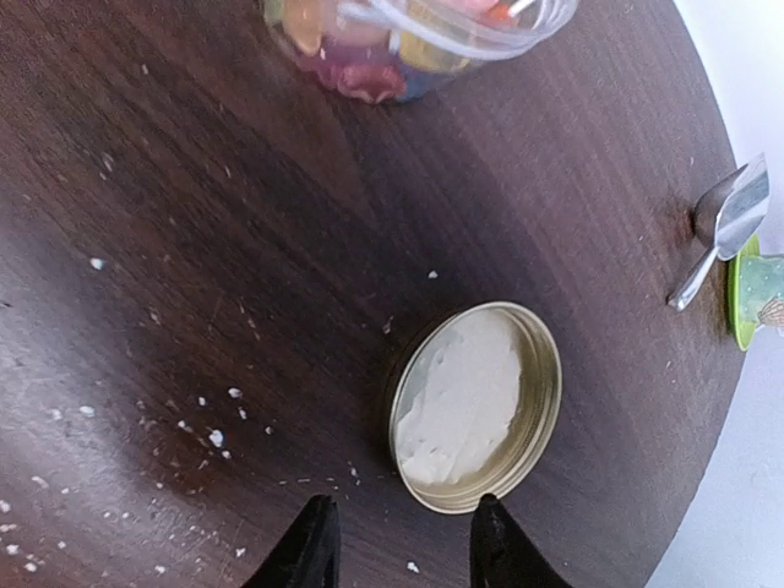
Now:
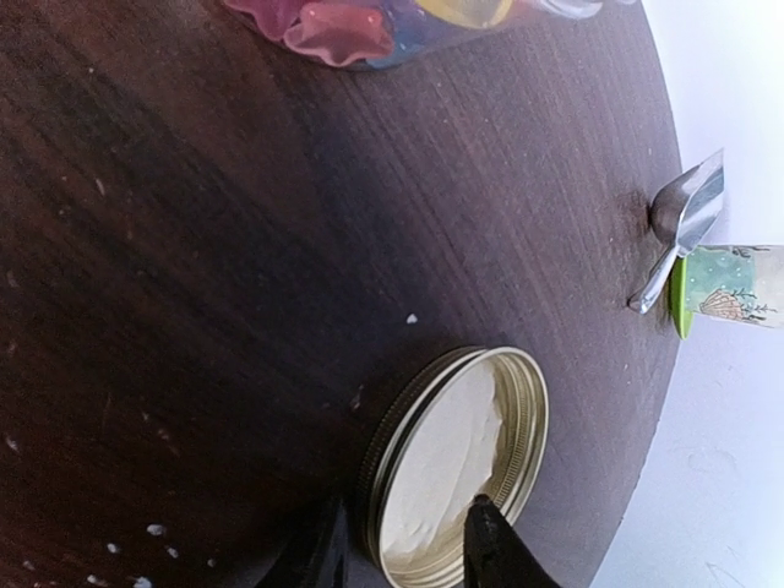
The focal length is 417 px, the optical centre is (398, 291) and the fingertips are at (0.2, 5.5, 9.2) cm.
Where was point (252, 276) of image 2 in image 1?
[318, 231]
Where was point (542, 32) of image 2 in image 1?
[553, 59]
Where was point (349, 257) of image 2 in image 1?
[384, 226]
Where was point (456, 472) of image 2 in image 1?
[473, 409]
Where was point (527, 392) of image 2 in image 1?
[537, 347]
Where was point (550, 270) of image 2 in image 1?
[567, 255]
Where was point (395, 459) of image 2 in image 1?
[408, 374]
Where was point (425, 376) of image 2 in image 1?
[441, 319]
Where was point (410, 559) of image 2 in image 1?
[429, 483]
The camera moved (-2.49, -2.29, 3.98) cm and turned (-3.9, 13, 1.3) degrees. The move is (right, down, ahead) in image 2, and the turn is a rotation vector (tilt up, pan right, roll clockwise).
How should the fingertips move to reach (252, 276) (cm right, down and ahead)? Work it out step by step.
In image 1: (318, 231)
Lens distortion: small
With the camera's turn undone = (318, 231) rotated by (3.9, -13, -1.3) degrees = (210, 199)
Parallax in y = 199 − 276 = -77 px
Pixels from centre = 199 − 291 = -92 px
Depth = (focal length × move down − pixels from centre × move ahead) / parallax = (417 × (-2.29) − (-92) × 3.98) / (-77) = (-954.93 − (-366.16)) / (-77) = -588.77 / (-77) = 7.6 cm
Right of the camera = (x − centre x) × depth / focal length = (252 − 398) × 7.6 / 417 = -2.7 cm
Down from the camera = (y − centre y) × depth / focal length = (276 − 291) × 7.6 / 417 = -0.3 cm
From the fingertips = (right, down, depth) − fingertips = (-2.7, -0.3, 7.6) − (0.2, 5.5, 9.2) = (-2.9, -5.8, -1.6) cm
Between the fingers? no
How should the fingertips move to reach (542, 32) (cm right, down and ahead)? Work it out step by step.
In image 1: (553, 59)
Lens distortion: noticeable, but triangulation still works here
With the camera's turn undone = (553, 59) rotated by (3.9, -13, -1.3) degrees = (451, 32)
Parallax in x = 451 − 542 = -91 px
Pixels from centre = 451 − 398 = 53 px
Depth = (focal length × move right − pixels from centre × move ahead) / parallax = (417 × (-2.49) − 53 × 3.98) / (-91) = (-1038.33 − 210.94) / (-91) = -1249.27 / (-91) = 13.7 cm
Right of the camera ≈ 5.7 cm
Down from the camera ≈ -10.3 cm
From the fingertips = (right, down, depth) − fingertips = (5.7, -10.3, 13.7) − (0.2, 5.5, 9.2) = (5.5, -15.8, 4.5) cm
Between the fingers? no
